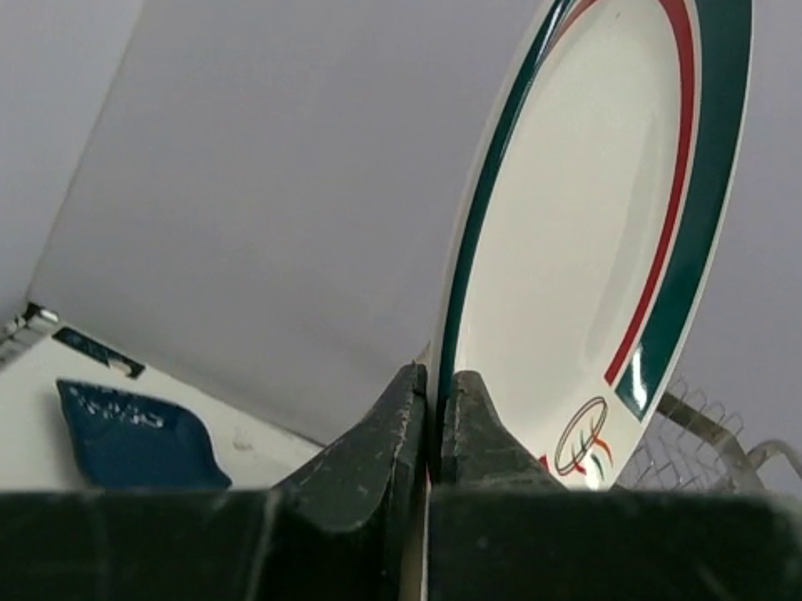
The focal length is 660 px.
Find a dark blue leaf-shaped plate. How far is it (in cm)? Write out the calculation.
Location: (132, 439)
Edges: (71, 434), (208, 434)
Span in the image = 208 - 71 = 137 px
Real span: about 14.1 cm
Distance = focal length * real span / span in the image = 660 * 14.1 / 137 = 67.9 cm
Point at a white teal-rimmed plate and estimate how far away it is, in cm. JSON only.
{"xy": [592, 211], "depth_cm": 21.5}
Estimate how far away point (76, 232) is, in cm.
78.6
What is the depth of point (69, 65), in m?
0.602
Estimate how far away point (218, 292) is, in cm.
83.2
